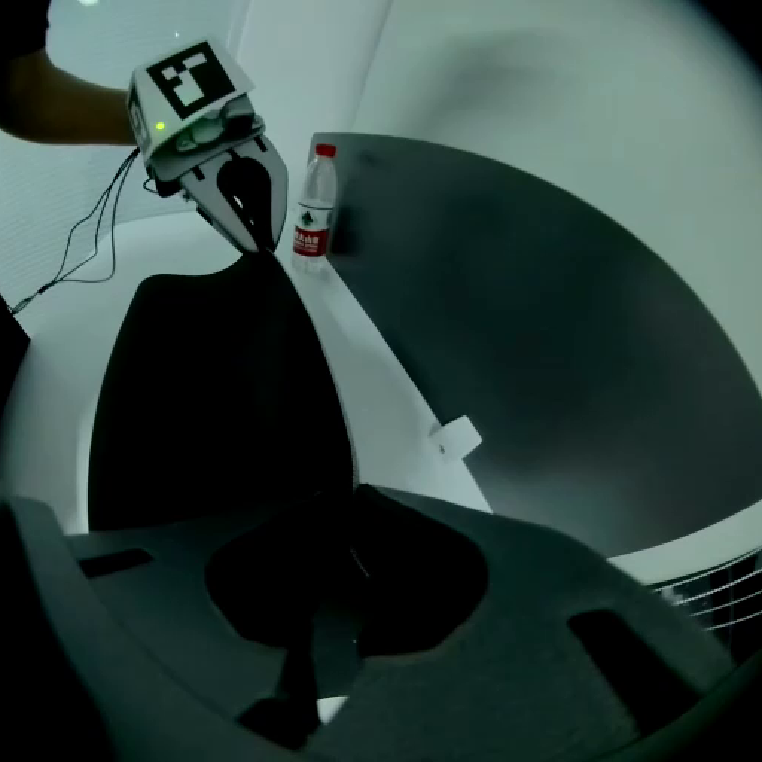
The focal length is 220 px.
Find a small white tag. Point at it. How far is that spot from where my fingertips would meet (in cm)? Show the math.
Where the fingertips would meet: at (338, 481), depth ≈ 10.7 cm
Small white tag: at (457, 436), depth ≈ 21.2 cm
Forward = object depth - fingertip depth = 21.2 - 10.7 = 10.5 cm
Right of the fingertips ≈ 11.4 cm
Down from the fingertips ≈ 0.8 cm
Straight-line distance = √(forward² + right² + down²) = √(10.5² + 11.4² + 0.8²) = 15.5 cm
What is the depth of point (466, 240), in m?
0.172
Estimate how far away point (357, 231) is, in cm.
33.4
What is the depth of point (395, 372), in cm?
30.5
